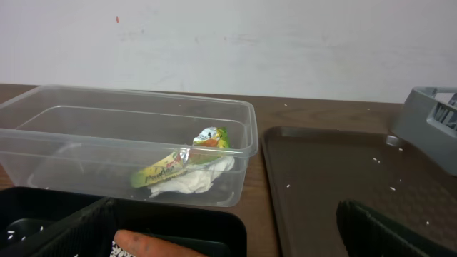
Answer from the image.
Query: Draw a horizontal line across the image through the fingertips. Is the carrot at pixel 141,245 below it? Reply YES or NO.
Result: YES
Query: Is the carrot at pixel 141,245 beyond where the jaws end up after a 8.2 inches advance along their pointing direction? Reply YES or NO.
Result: NO
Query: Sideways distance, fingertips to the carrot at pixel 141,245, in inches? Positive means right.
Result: -3.4
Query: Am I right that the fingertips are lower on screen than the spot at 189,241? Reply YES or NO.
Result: NO
